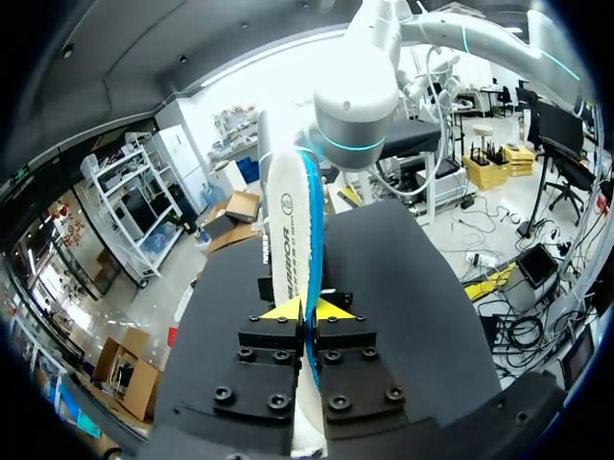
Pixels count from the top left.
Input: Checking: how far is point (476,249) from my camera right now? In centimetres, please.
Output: About 106.7 cm
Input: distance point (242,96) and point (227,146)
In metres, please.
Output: About 1.207 m
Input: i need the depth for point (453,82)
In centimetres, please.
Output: About 89.1 cm
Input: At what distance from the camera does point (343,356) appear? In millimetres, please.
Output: About 67 mm
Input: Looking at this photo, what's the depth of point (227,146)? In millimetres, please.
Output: About 4013 mm
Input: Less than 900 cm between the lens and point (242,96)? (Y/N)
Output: Y
